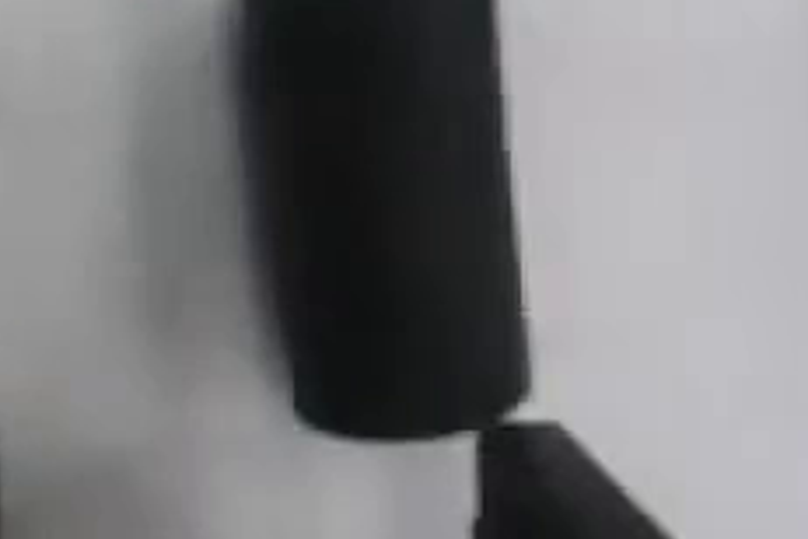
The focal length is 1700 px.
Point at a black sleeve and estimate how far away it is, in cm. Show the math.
Location: (390, 180)
Opposite edges: (245, 199), (507, 176)
Size in pixels = √((507 - 245)² + (199 - 176)²) = 263 px
Real size ≈ 2.0 cm
Distance = focal length × real size / size in pixels = 1700 × 2.0 / 263 = 12.9 cm
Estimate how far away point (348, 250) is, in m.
0.121
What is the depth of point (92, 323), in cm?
13.1
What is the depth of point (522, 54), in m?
0.139
